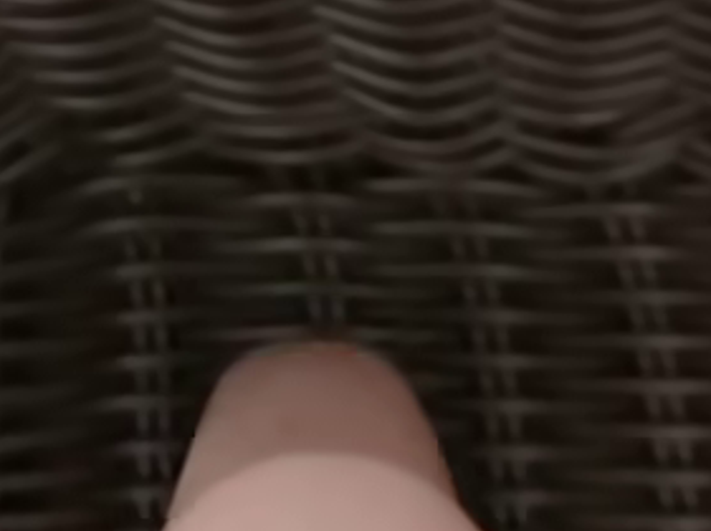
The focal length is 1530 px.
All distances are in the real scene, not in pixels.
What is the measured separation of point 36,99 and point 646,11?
0.076 metres

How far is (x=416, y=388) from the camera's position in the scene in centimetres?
20.6

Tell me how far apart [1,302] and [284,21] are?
6.2 centimetres

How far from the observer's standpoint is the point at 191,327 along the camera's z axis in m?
0.207

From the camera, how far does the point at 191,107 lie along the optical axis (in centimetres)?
19.4

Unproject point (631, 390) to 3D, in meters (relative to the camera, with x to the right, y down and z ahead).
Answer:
(0.036, 0.016, 0.206)

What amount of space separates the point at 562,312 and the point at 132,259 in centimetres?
5.8

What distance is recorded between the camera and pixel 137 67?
184mm

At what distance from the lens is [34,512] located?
20.6cm

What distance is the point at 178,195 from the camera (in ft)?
0.680

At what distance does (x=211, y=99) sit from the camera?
19.2cm

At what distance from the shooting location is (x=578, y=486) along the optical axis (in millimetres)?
205

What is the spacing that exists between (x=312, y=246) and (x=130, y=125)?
1.16 inches

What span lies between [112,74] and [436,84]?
0.040 m

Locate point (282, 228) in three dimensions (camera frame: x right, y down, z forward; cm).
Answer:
(-1.0, -0.5, 20.7)

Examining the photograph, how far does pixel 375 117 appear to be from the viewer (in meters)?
0.197

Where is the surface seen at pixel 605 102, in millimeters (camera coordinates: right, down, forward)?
(31, -20, 192)
